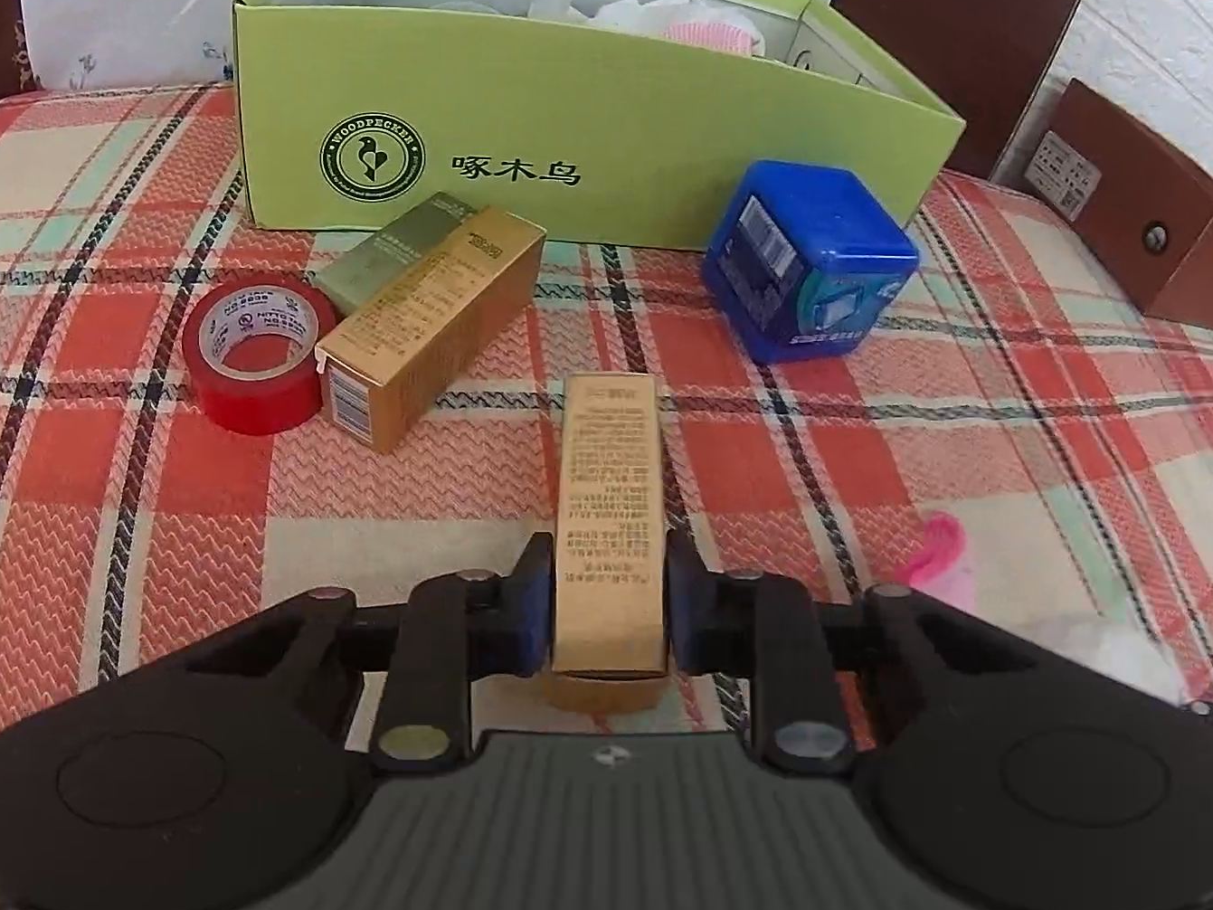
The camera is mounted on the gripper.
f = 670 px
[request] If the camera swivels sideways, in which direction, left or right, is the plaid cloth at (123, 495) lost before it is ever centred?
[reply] Right.
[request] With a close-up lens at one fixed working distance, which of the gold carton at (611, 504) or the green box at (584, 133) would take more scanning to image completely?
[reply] The green box.
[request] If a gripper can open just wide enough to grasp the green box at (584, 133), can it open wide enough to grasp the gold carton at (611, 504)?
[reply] Yes.
